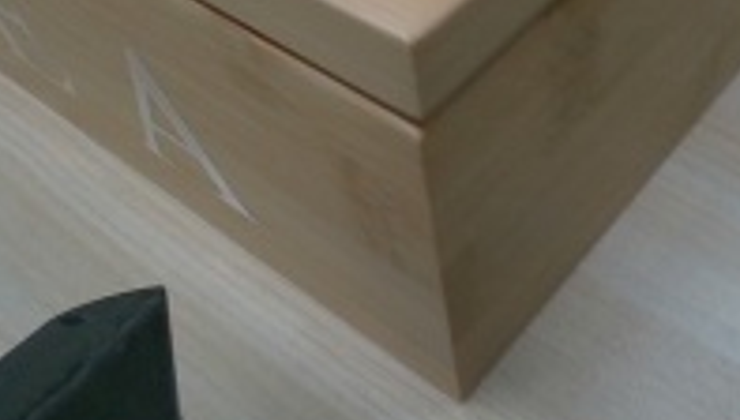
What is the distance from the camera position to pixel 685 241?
0.536 feet

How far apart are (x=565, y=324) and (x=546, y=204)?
0.118ft

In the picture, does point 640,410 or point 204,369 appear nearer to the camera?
point 640,410

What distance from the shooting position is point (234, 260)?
0.179 m

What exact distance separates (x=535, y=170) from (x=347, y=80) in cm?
3.8

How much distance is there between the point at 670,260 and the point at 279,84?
0.094 meters

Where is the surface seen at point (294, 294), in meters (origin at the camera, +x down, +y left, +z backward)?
(0.018, 0.015, -0.171)

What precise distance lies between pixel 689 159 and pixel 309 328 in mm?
90

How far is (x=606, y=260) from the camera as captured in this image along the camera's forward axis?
0.164 metres

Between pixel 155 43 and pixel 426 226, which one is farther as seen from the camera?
pixel 155 43

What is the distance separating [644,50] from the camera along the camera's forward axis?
131mm

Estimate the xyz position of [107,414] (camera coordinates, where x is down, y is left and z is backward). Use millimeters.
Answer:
(19, 24, -77)

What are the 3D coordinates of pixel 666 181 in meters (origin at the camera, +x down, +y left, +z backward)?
(-0.006, -0.065, -0.173)

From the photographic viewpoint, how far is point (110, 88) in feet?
0.538

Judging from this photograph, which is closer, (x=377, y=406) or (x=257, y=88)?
(x=257, y=88)

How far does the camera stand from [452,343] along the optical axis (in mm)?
130

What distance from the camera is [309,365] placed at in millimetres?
161

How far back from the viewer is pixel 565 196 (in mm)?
138

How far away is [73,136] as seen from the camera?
208mm

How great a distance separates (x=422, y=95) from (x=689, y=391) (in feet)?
0.299

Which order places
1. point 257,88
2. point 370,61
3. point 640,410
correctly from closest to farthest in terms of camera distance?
point 370,61 < point 257,88 < point 640,410

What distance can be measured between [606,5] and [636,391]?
0.241 feet

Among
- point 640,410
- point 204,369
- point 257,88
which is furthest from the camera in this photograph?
point 204,369
